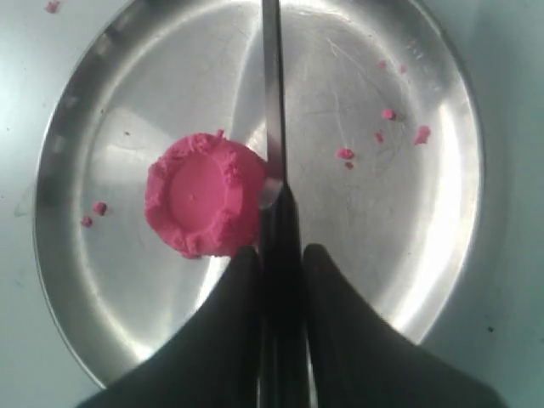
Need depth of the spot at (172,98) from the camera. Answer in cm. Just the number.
27.2
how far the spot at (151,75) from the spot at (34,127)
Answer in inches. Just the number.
4.6
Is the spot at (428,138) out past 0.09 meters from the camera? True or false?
true
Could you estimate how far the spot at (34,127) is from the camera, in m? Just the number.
0.326
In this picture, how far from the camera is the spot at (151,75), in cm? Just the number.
28.1
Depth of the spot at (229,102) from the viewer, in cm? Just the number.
25.5
